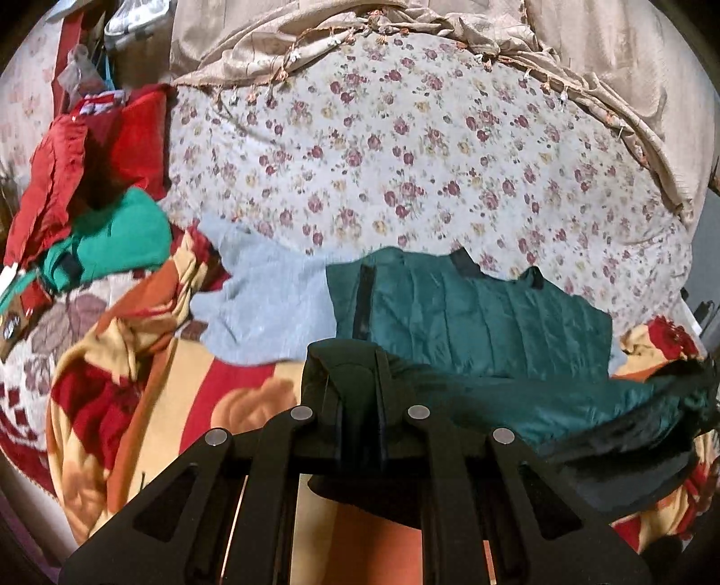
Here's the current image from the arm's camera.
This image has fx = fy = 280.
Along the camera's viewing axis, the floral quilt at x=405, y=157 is 17.2 inches out.
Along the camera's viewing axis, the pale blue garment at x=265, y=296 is 15.8 inches out.
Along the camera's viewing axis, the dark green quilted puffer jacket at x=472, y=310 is 12.6 inches out.
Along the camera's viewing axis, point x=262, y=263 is 16.3 inches out.
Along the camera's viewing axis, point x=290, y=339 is 12.1 inches out.
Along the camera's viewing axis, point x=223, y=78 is 15.7 inches out.
